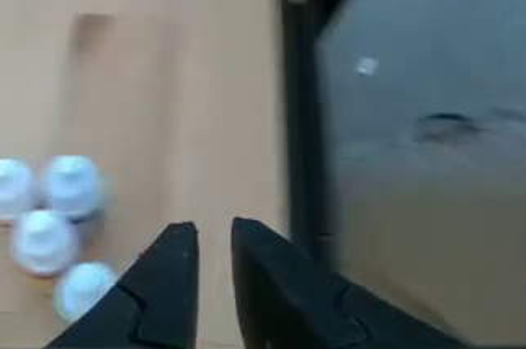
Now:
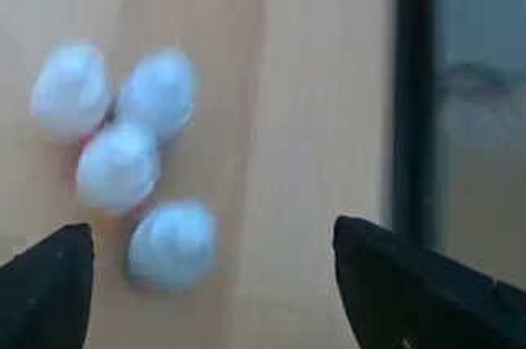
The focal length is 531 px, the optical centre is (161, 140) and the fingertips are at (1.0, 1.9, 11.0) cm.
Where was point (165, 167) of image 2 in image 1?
[87, 237]
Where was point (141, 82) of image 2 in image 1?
[52, 176]
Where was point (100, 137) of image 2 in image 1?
[22, 221]
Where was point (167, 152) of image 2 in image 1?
[85, 225]
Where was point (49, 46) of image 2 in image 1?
out of view
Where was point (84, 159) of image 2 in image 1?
[12, 239]
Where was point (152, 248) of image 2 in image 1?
[65, 302]
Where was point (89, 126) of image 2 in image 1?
[13, 214]
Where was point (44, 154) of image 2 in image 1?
out of view
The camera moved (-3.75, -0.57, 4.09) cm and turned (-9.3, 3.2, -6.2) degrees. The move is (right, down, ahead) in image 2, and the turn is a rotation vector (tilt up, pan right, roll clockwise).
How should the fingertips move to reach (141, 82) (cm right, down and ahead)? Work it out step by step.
Same point in image 1: (52, 176)
Lens distortion: small
Without the rotation = (52, 176) rotated by (9.3, -3.2, 6.2) degrees = (22, 76)
Parallax in x = 22 - 141 = -119 px
Pixels from centre = 22 - 161 = -139 px
Depth = (focal length · move right - pixels from centre · move ahead) / parallax = (531 · (-3.75) - (-139) · 4.09) / (-119) = (-1991.25 - (-568.51)) / (-119) = -1422.74 / (-119) = 12.0 cm
Right of the camera = (x - centre x) · depth / focal length = (141 - 161) · 12.0 / 531 = -0.5 cm
Down from the camera = (y - centre y) · depth / focal length = (82 - 140) · 12.0 / 531 = -1.3 cm
Offset = (right, down, depth) - fingertips = (-0.5, -1.3, 12.0) - (1.0, 1.9, 11.0) = (-1.5, -3.2, 1.0) cm
Would closing now pinch that exact spot? no
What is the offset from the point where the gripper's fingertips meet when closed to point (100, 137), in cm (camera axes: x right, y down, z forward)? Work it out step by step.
Same point in image 1: (22, 221)
Lens distortion: small
Without the rotation = (22, 221) rotated by (9.3, -3.2, 6.2) degrees = (-12, 118)
Parallax in x = -12 - 100 = -112 px
Pixels from centre = -12 - 161 = -173 px
Depth = (focal length · move right - pixels from centre · move ahead) / parallax = (531 · (-3.75) - (-173) · 4.09) / (-112) = (-1991.25 - (-707.57)) / (-112) = -1283.68 / (-112) = 11.5 cm
Right of the camera = (x - centre x) · depth / focal length = (100 - 161) · 11.5 / 531 = -1.3 cm
Down from the camera = (y - centre y) · depth / focal length = (137 - 140) · 11.5 / 531 = -0.1 cm
Offset = (right, down, depth) - fingertips = (-1.3, -0.1, 11.5) - (1.0, 1.9, 11.0) = (-2.3, -2.0, 0.5) cm
Would closing now pinch that exact spot? maybe
